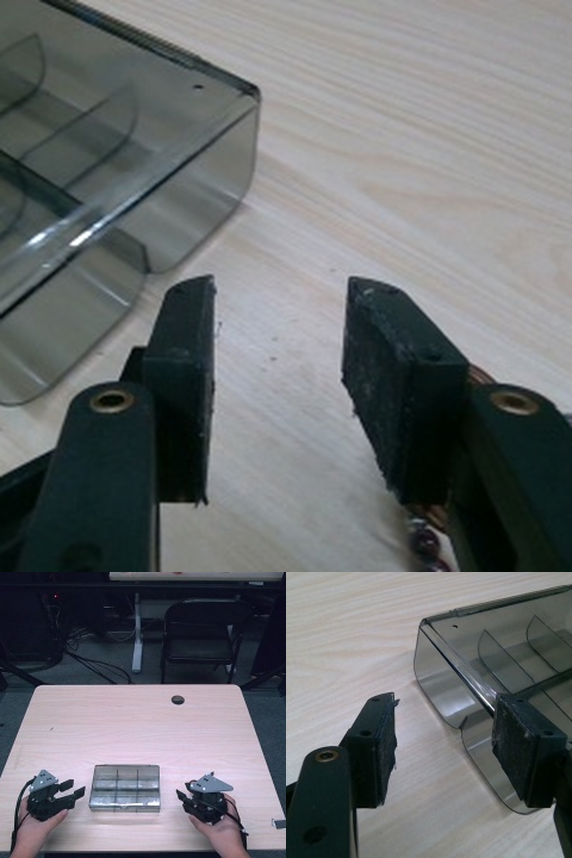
> How much farther from the camera is pixel (x=175, y=441) than pixel (x=115, y=530)?
2.7 centimeters
> How much farther from the camera is pixel (x=344, y=184) than pixel (x=56, y=530)?
17.1 centimeters
> how about pixel (x=260, y=184), is it farther than 40 centimeters from the camera
Return a boolean.
False
> What is the depth value of pixel (x=511, y=246)?
20.7 centimeters
> I'd like to know the distance between pixel (x=175, y=441) and pixel (x=115, y=530).
2.7 centimeters
> what depth is pixel (x=313, y=172) at
22.1 centimeters
